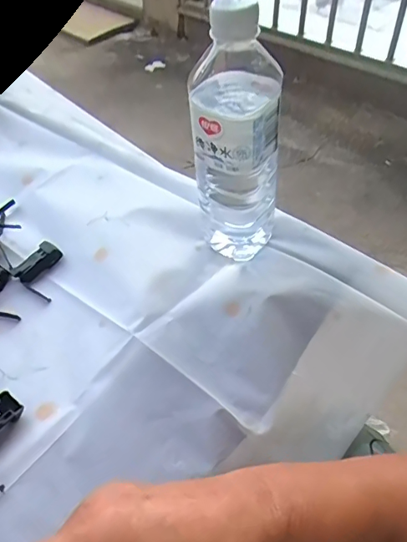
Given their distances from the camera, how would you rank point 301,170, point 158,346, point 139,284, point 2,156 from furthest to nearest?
1. point 301,170
2. point 2,156
3. point 139,284
4. point 158,346

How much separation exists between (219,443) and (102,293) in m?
0.166

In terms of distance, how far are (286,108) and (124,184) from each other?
146.9 centimetres

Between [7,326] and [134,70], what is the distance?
1.768 m

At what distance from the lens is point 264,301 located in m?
0.405

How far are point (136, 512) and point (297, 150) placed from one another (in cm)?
146.1

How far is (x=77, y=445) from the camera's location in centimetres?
33.4

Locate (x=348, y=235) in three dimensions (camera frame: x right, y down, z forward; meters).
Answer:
(0.381, -0.092, 1.276)

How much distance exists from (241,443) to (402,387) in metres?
0.699

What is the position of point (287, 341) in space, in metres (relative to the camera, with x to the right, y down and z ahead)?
(0.068, 0.057, 0.390)

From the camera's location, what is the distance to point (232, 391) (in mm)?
360

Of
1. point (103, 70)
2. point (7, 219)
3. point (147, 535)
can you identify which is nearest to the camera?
point (147, 535)

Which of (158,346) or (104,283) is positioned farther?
(104,283)

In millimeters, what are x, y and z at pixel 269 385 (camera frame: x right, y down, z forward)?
(50, 87, 365)

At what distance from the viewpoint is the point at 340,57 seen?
173.2 cm

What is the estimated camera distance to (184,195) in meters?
0.511

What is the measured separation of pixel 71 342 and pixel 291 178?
1.108 meters

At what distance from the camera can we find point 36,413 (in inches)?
14.18

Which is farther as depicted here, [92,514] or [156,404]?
[156,404]

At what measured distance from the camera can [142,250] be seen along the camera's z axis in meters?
0.457

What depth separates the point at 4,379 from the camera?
38.3cm

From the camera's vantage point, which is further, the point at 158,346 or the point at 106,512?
the point at 158,346

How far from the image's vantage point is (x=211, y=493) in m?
0.225
